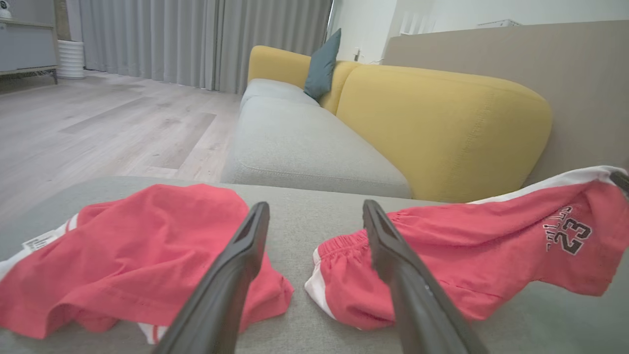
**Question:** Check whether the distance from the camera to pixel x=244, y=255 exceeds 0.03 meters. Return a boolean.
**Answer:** true

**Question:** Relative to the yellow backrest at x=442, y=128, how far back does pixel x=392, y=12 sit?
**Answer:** 0.92 meters

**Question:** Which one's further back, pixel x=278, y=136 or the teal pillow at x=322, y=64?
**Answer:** the teal pillow at x=322, y=64

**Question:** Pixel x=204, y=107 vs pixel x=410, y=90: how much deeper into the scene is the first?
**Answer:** 1.46 meters

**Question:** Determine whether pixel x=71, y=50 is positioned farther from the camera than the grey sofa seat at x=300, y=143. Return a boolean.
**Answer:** true

